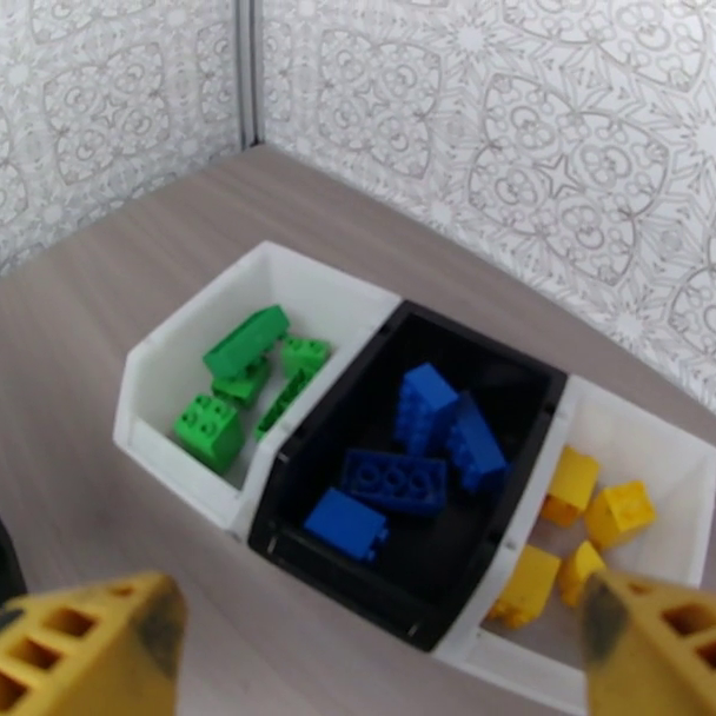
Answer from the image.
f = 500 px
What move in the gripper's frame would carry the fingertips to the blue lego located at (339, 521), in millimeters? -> left by 29 millimeters; down by 118 millimeters; forward by 141 millimeters
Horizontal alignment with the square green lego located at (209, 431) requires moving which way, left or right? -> left
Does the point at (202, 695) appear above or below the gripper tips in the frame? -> below
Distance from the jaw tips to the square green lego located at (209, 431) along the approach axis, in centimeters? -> about 18.1 centimeters
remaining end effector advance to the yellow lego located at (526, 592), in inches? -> about 4.0 inches
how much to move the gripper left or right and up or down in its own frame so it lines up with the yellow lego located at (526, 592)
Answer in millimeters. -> right by 76 millimeters; down by 143 millimeters
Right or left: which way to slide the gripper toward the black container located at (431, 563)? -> right
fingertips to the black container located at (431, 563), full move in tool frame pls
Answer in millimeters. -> right by 25 millimeters; down by 157 millimeters; forward by 141 millimeters
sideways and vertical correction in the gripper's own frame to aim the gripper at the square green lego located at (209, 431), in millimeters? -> left by 112 millimeters; down by 85 millimeters
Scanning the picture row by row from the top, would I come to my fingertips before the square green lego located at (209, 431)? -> no
